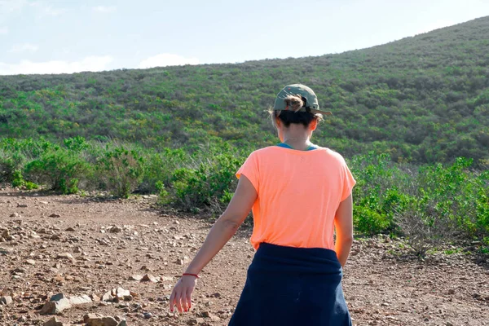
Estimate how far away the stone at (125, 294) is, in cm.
360.4
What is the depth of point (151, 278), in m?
4.15
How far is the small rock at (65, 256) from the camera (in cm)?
464.8
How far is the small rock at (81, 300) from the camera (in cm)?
346.1
